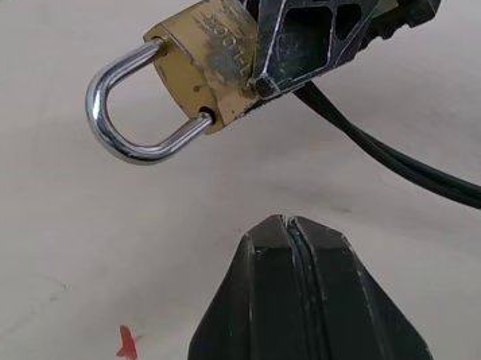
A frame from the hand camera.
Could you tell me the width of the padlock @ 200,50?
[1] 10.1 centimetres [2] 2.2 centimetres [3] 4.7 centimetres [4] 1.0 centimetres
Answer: 2
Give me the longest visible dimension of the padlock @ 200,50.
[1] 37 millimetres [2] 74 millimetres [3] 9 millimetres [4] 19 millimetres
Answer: 1
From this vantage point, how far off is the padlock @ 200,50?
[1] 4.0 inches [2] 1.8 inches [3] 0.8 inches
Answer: 1
